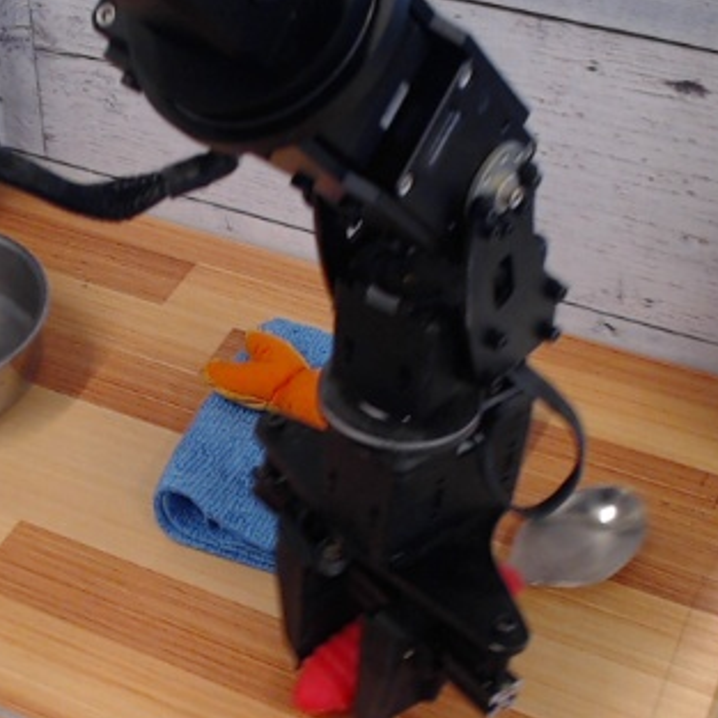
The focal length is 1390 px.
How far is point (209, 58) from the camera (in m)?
0.223
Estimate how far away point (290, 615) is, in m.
0.409
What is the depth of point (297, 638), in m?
0.413
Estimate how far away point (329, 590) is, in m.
0.403
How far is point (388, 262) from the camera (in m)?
0.319
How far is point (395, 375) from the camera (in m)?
0.321
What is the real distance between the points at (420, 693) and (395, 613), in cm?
4.8
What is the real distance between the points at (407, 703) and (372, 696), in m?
0.019
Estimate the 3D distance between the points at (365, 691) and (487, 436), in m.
0.085
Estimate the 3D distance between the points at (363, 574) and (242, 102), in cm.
18.6
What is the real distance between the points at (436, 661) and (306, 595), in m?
0.047
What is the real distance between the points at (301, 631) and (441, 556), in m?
0.063
